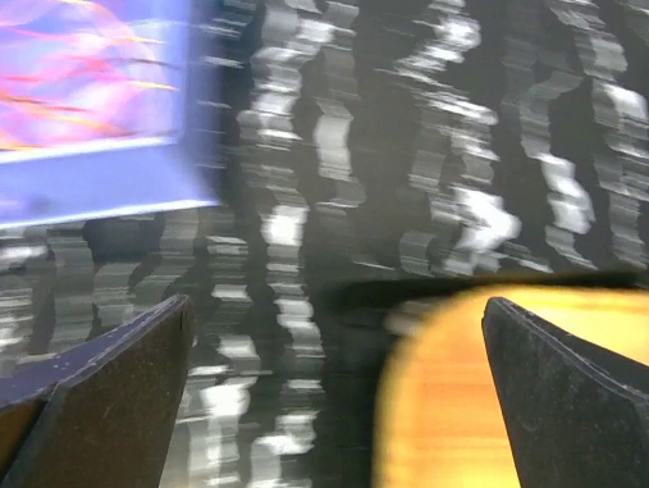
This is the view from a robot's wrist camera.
In this photo, does the point at (215,72) lie less than 520 millimetres from the point the shot was taken from? True or false? -> true
Are the camera and the point at (534,156) separated by more than 200 millimetres? True or false? -> true
Compute the norm of the vector from the point at (215,416) to the point at (534,156). Roughly is fine. Spell it out. -> two hundred fifty-one millimetres
distance camera the point at (512,255)
Roughly is fine. Spell it out. -> two hundred ninety-five millimetres
